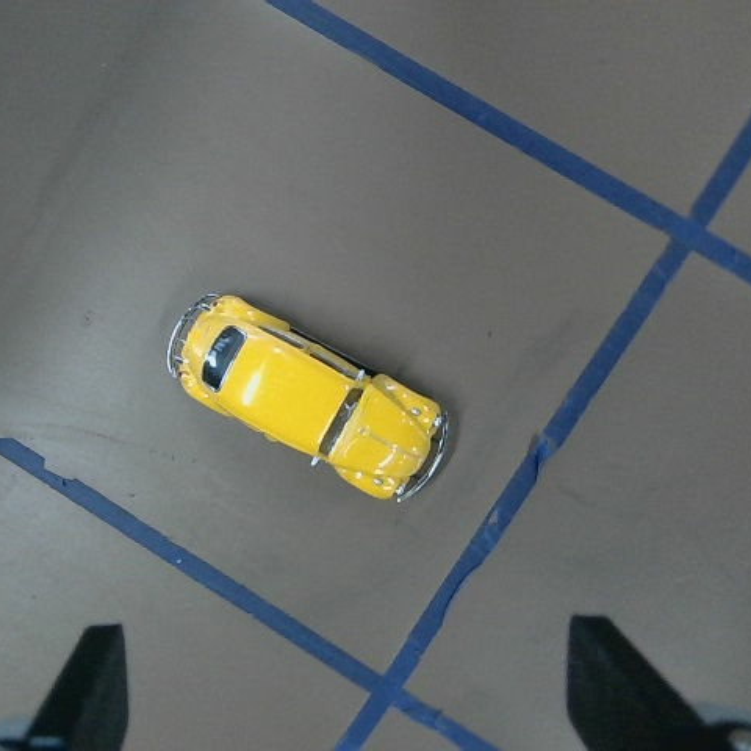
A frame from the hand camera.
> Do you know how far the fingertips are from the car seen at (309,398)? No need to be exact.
about 14 cm
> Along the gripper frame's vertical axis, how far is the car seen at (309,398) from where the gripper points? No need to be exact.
4 cm up
